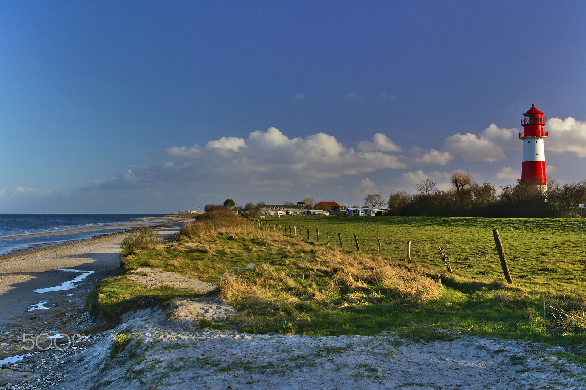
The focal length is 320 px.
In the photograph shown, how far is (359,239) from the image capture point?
98.9 ft

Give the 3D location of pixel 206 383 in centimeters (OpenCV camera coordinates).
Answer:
(-122, 264, 454)

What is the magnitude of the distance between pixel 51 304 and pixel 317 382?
11.1 m

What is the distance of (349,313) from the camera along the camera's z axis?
7.80 meters

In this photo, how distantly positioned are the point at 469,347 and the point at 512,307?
299cm

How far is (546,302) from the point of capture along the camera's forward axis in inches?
294

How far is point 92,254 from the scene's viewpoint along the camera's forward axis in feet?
80.4

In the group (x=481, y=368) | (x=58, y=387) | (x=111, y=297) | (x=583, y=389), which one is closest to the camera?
(x=583, y=389)

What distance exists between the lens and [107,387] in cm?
507

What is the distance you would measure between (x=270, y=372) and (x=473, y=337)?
372 cm

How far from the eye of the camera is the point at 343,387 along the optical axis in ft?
13.8

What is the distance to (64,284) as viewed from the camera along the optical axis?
1466 cm

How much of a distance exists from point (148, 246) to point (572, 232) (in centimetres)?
3344

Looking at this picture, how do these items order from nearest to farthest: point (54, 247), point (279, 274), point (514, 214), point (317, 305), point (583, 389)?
point (583, 389)
point (317, 305)
point (279, 274)
point (54, 247)
point (514, 214)

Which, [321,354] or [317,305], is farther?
[317,305]

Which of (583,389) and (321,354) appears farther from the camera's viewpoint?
(321,354)

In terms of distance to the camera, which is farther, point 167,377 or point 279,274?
point 279,274

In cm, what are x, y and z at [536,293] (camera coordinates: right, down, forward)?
(663, 269, 881)

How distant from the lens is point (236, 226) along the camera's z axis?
40281 mm

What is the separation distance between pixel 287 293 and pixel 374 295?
8.34ft

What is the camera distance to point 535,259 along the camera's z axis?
16844mm

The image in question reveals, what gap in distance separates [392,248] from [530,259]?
8.02 metres

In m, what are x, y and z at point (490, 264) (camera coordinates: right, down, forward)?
(9.60, 3.38, 15.70)
